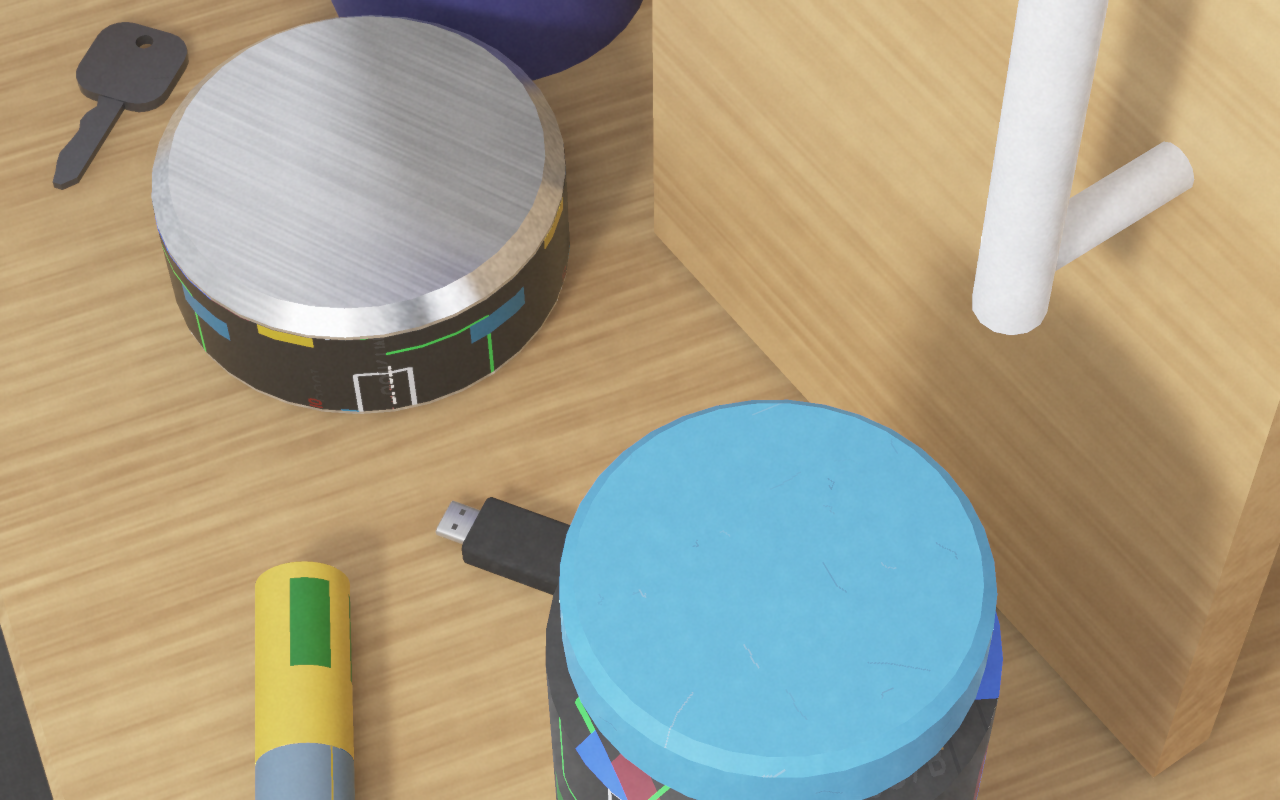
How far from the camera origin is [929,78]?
0.438m

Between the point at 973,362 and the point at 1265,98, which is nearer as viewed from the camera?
the point at 1265,98

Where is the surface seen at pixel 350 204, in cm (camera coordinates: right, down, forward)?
(-5.8, -3.9, 53.9)

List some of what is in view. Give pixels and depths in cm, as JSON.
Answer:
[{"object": "jar", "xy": [773, 617], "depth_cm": 36.1}, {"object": "battery", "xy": [303, 684], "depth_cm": 49.6}]

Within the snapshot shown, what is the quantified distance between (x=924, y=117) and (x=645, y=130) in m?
0.156

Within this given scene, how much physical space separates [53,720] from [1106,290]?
221 mm

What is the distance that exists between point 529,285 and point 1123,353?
0.499 feet

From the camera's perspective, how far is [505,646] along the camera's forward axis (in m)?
0.521

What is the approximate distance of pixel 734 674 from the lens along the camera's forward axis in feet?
1.169

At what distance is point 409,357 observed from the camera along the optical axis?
1.751ft

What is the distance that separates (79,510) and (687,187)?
0.140 m

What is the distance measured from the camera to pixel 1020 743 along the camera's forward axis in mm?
508

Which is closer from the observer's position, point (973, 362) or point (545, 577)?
point (973, 362)

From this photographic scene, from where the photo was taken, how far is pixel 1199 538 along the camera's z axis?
43.9 centimetres

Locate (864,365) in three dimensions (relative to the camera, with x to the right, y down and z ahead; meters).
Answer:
(0.043, -0.007, 0.517)

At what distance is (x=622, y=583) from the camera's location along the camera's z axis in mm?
364

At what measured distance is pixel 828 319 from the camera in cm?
52.0

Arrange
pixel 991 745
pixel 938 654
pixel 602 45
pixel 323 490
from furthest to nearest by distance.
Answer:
pixel 602 45 → pixel 323 490 → pixel 991 745 → pixel 938 654
